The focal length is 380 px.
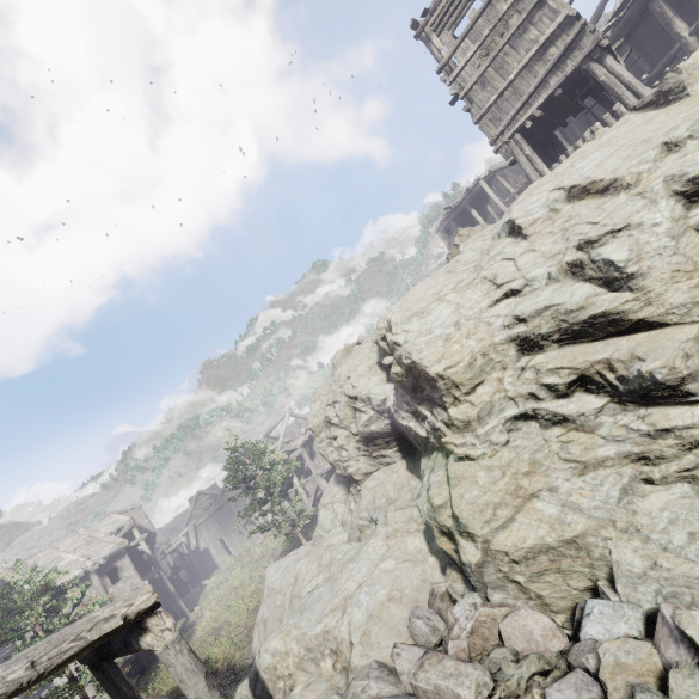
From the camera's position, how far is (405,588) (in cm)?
793

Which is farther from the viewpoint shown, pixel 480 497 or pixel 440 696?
pixel 480 497

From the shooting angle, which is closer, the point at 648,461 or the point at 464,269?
the point at 648,461

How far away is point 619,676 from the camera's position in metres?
3.83

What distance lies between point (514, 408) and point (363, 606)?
5223 mm

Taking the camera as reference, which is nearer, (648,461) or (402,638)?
(648,461)

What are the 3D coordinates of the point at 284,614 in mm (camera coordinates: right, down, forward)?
(-2083, 8584, 12055)

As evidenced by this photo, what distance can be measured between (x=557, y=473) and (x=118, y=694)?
1064cm

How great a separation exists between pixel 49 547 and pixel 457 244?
34188 millimetres

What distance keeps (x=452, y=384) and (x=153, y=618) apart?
6.41 m

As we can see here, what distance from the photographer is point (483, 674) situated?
15.0ft

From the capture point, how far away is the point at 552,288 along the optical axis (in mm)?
6374

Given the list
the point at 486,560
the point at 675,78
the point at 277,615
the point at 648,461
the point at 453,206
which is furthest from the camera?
the point at 453,206

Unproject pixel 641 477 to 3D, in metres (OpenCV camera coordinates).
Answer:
(3.96, 1.75, 5.22)

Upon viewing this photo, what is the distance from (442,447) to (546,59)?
12779 mm

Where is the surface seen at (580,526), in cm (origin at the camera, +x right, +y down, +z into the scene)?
(317, 244, 524)

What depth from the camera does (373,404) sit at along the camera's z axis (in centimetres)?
1108

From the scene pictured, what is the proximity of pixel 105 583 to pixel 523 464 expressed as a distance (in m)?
29.7

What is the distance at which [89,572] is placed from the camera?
24127 mm

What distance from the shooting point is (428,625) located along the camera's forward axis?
6.50 metres

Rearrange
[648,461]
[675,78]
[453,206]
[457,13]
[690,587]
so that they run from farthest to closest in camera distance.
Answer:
[453,206]
[457,13]
[675,78]
[648,461]
[690,587]

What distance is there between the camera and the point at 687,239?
5328mm

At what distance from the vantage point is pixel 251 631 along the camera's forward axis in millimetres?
16117
